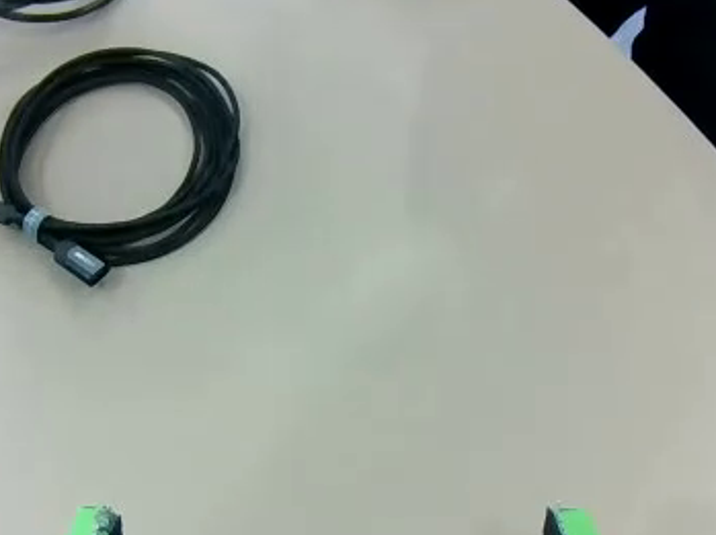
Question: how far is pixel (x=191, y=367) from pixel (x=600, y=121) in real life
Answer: Roughly 12.3 in.

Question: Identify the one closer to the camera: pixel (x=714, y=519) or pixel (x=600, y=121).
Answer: pixel (x=714, y=519)

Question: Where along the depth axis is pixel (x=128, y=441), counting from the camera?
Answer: That's 15.3 in.

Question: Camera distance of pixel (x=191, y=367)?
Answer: 16.0 in from the camera.

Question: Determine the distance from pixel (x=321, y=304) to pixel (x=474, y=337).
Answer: Straight line: 3.6 in.

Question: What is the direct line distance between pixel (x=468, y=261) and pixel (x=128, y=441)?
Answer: About 8.8 in apart.

